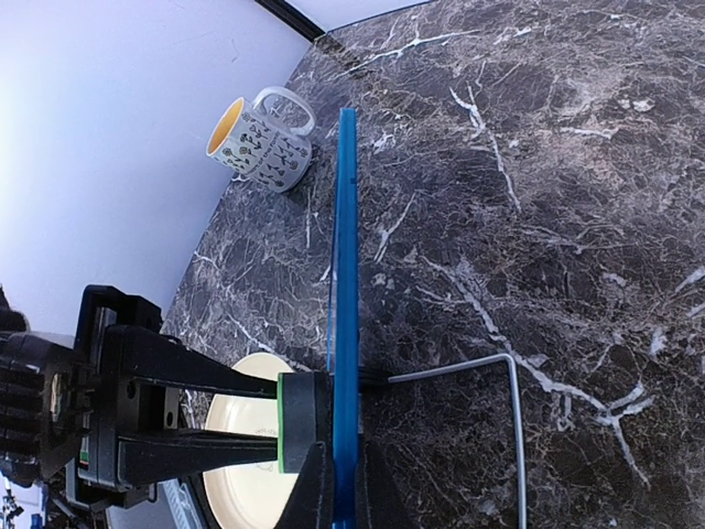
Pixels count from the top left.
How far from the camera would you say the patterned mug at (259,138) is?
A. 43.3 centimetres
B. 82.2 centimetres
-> A
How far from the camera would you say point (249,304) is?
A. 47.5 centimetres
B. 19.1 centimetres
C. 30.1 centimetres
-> A
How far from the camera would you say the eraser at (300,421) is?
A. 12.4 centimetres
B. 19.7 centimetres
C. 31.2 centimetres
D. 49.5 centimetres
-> A
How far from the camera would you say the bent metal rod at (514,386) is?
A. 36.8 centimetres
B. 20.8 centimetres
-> B
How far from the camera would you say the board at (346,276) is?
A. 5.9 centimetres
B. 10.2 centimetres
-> B
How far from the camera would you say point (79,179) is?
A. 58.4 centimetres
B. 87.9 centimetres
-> A
